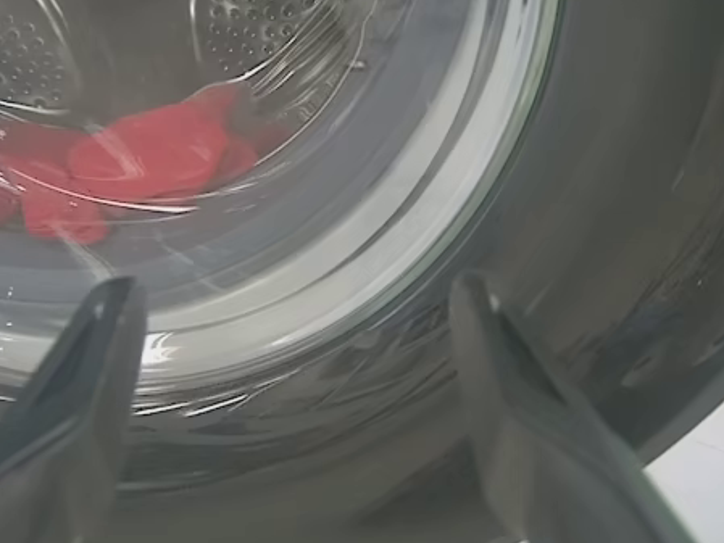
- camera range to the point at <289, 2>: 333mm
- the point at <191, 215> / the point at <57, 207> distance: 63mm
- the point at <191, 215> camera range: 374mm
